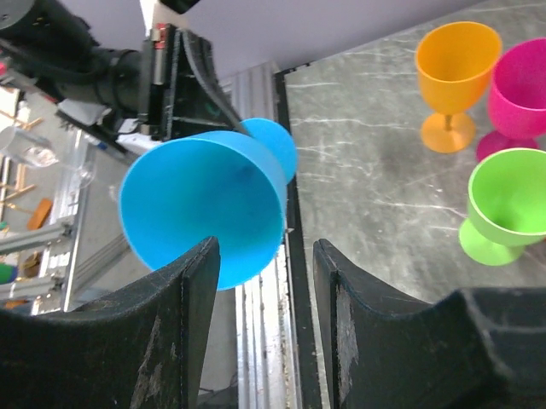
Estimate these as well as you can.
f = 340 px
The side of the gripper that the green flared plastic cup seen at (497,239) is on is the right.
